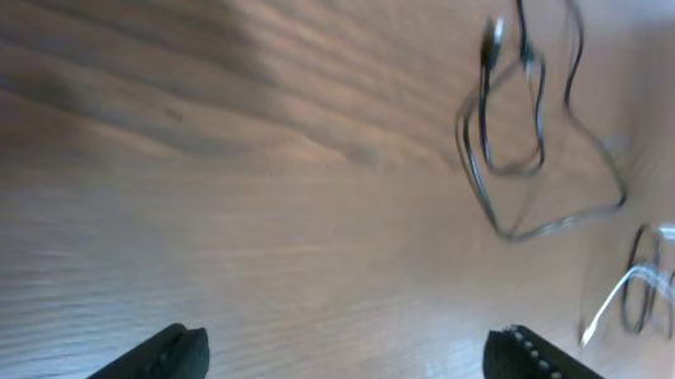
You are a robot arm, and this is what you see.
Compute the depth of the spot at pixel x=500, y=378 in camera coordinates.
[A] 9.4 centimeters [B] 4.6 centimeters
[A] 9.4 centimeters
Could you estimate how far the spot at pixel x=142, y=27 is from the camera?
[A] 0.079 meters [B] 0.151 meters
[B] 0.151 meters
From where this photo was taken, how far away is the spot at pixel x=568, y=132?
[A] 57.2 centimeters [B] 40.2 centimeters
[B] 40.2 centimeters
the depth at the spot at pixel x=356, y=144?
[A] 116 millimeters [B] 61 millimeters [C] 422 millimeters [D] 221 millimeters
[D] 221 millimeters
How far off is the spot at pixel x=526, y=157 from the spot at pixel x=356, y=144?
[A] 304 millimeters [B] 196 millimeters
[B] 196 millimeters
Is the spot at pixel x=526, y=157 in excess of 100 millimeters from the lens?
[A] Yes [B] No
[A] Yes
